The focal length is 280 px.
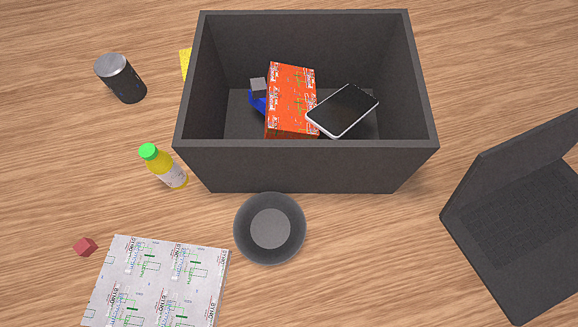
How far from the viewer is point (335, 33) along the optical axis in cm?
57.2

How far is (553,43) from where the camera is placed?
78.3 centimetres

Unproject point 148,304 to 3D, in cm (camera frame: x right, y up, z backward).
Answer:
(-25.3, -25.4, -50.0)

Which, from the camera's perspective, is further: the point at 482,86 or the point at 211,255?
the point at 482,86

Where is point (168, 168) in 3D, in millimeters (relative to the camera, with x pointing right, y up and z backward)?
(-234, -10, -538)

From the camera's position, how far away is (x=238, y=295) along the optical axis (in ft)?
1.745

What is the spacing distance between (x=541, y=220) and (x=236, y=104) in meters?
0.717

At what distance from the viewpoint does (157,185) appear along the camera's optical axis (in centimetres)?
62.8

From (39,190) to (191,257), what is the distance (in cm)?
40.7

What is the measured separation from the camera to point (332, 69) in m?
0.665

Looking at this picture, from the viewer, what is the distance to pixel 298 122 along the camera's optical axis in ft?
1.606

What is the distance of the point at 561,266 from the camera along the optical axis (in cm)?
53.1

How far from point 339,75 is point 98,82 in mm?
644

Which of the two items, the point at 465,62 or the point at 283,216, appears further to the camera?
the point at 465,62

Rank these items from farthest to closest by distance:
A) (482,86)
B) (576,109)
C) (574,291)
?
(482,86) → (574,291) → (576,109)

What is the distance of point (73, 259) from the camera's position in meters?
0.564

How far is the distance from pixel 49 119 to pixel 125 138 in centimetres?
21.6
